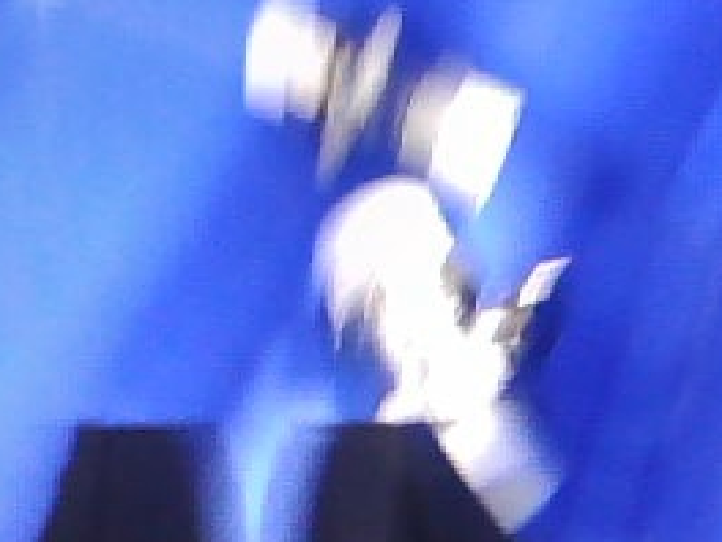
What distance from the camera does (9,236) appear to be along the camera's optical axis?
0.428m

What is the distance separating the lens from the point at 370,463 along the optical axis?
0.359 ft

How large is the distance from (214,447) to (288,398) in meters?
0.027

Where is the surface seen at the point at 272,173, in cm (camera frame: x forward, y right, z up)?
(46.0, -3.0, 3.3)

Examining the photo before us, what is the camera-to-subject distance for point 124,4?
497mm

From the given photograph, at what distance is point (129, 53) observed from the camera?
1.592ft

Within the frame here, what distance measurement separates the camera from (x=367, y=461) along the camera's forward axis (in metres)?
0.110

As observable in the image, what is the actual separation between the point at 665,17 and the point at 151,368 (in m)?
0.197

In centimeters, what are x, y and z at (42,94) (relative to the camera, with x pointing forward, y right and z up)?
(46.8, -11.2, 6.2)

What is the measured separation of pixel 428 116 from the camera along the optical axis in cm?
46.7

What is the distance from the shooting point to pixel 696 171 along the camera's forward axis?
1.511 ft

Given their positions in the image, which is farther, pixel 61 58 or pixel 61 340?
pixel 61 58

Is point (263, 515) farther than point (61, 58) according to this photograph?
No

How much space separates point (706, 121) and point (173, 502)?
0.382 metres

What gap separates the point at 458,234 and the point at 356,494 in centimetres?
35.7

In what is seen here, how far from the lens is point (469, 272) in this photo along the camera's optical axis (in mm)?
443

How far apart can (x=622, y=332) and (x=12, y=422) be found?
189 mm

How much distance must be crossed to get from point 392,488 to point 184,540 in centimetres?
1.8

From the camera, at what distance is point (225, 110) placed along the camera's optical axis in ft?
1.560

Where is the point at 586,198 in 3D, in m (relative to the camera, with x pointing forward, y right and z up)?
(0.477, 0.078, 0.026)
